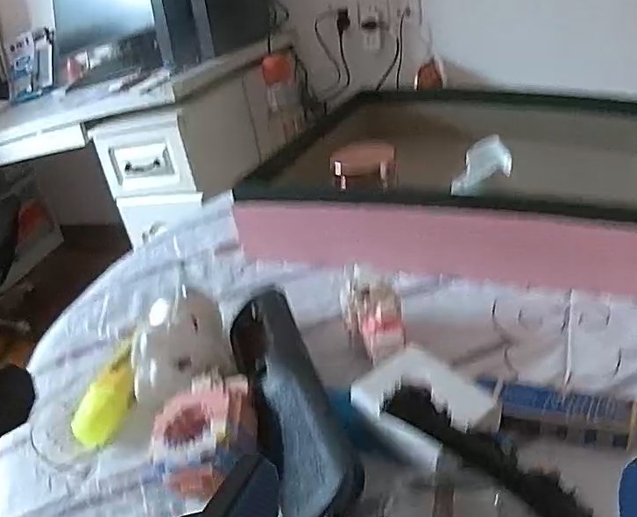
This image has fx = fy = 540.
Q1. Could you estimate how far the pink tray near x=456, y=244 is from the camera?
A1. about 31 cm

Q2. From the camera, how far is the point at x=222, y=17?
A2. about 122 cm

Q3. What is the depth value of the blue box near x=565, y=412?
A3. about 20 cm

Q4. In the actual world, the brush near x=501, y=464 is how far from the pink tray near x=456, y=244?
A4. about 16 cm

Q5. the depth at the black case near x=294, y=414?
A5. about 22 cm

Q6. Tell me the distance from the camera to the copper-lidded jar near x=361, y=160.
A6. about 36 cm

